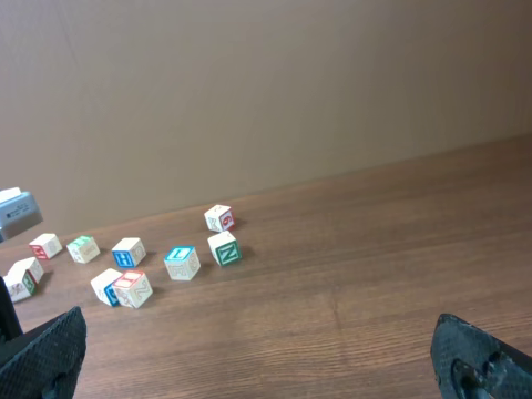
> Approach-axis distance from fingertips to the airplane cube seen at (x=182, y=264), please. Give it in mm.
291
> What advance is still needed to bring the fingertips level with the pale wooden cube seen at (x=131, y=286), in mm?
257
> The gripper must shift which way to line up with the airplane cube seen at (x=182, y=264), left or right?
left
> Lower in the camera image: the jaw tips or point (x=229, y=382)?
point (x=229, y=382)
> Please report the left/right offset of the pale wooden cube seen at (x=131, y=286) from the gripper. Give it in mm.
left 148
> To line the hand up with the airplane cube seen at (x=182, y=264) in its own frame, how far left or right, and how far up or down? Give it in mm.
left 95 / down 182
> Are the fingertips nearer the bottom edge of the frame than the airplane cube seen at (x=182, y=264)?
yes
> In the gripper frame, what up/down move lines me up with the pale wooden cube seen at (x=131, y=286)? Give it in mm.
down 190
